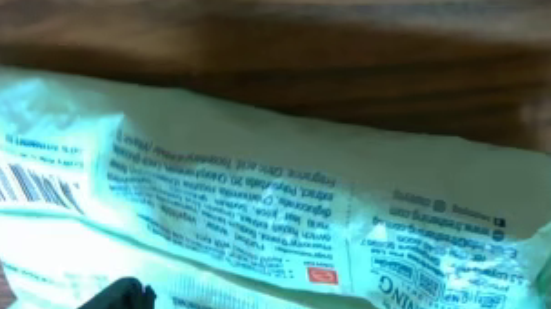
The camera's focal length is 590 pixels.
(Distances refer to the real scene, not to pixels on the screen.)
The distance separating the spot at (x=486, y=68) and the spot at (x=228, y=6) is roughly 4.6 centimetres.
The Euclidean distance from the spot at (x=359, y=22) to the spot at (x=75, y=82) measures 5.2 centimetres.
Seen from the camera, the spot at (x=75, y=82) lies at a depth of 11.1 centimetres.
